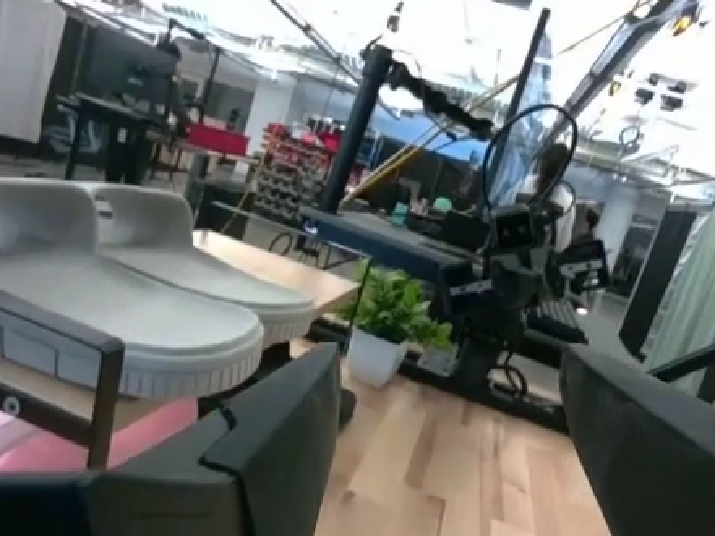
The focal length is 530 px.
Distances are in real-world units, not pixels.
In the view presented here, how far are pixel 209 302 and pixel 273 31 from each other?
5.288m

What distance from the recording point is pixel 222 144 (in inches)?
191.57

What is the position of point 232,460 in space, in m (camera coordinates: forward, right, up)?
(0.061, -0.014, -0.022)

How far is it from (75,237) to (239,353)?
155 millimetres

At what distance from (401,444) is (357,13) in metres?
4.976

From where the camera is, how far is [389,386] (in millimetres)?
745

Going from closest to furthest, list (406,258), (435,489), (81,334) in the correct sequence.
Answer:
(81,334) < (435,489) < (406,258)

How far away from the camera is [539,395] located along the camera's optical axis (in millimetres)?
814

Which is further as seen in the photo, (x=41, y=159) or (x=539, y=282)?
(x=41, y=159)

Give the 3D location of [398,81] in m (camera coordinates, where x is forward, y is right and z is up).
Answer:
(1.256, 0.099, 0.446)

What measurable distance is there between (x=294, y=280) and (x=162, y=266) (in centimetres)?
19.0

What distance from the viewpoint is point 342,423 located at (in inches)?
23.02

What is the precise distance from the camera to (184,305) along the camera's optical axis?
0.293 meters

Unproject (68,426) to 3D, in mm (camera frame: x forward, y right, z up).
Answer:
(219, -115, -64)

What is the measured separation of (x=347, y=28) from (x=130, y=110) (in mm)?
2053

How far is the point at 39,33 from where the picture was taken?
14.929 ft

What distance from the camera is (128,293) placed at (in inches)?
11.52

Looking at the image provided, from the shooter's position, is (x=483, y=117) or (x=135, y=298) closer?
(x=135, y=298)

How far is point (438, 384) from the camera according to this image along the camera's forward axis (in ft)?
2.594

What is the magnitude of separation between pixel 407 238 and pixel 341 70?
422.5 centimetres

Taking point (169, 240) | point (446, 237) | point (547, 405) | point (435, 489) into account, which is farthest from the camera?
point (446, 237)

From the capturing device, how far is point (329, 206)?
1284 millimetres

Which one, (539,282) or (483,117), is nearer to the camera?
(539,282)
